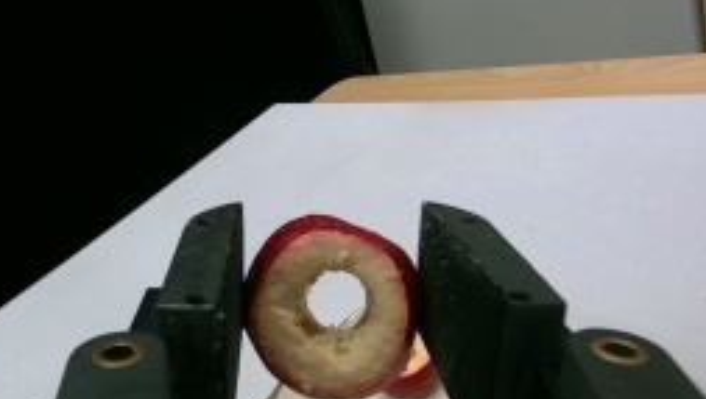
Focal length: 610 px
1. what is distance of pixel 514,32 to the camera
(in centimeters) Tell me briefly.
The depth is 152.7 centimetres.
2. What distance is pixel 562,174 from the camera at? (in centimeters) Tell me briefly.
About 35.1 centimetres.
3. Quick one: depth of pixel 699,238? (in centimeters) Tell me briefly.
Around 27.6 centimetres.
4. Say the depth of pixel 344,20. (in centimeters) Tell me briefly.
It's about 143.5 centimetres away.
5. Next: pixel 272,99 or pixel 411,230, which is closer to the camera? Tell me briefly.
The nearer one is pixel 411,230.
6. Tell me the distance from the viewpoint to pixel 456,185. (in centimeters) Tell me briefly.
Somewhere near 38.1 centimetres.
